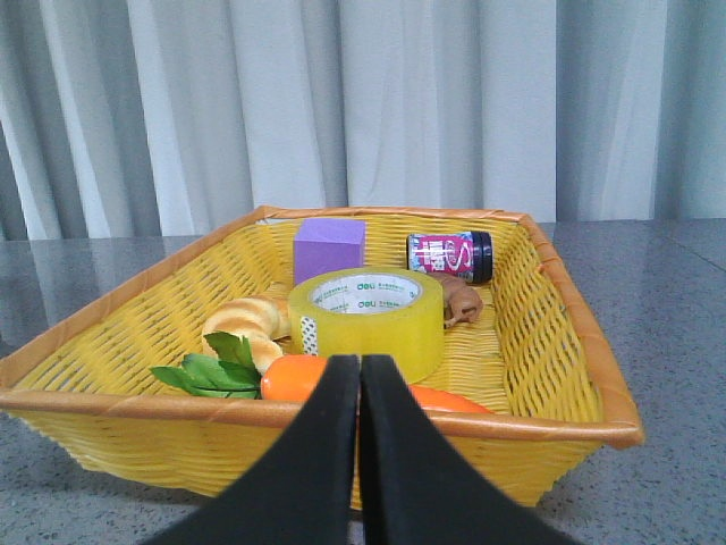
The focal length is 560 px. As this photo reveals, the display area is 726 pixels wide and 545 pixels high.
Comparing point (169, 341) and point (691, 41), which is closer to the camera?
point (169, 341)

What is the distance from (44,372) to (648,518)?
298 mm

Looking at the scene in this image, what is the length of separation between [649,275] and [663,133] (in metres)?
0.267

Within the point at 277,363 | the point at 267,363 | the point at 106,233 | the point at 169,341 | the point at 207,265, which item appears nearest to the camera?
the point at 277,363

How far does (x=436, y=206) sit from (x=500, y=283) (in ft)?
0.897

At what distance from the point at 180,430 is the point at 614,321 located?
357mm

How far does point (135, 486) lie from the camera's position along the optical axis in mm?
298

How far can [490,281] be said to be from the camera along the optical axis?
1.729 ft

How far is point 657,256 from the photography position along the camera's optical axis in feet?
1.970

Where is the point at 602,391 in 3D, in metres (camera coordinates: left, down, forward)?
(-0.101, 0.055, 0.234)

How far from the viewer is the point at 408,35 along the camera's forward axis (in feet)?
2.221

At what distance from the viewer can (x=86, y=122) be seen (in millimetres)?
740

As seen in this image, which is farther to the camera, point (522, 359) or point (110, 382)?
point (522, 359)

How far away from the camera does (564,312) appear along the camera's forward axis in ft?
1.082

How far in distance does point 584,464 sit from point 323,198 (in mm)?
525

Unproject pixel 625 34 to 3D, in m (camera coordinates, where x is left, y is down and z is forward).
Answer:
(-0.309, -0.261, 0.655)

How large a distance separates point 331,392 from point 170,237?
2.387ft

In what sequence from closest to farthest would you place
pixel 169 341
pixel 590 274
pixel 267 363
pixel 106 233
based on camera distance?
1. pixel 267 363
2. pixel 169 341
3. pixel 590 274
4. pixel 106 233

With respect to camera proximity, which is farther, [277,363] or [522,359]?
[522,359]

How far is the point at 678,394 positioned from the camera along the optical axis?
0.352 metres

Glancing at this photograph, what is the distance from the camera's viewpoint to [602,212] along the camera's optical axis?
74.1 centimetres

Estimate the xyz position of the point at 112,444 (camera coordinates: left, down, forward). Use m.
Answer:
(0.110, 0.082, 0.251)

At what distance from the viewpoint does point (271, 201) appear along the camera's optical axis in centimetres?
76.0
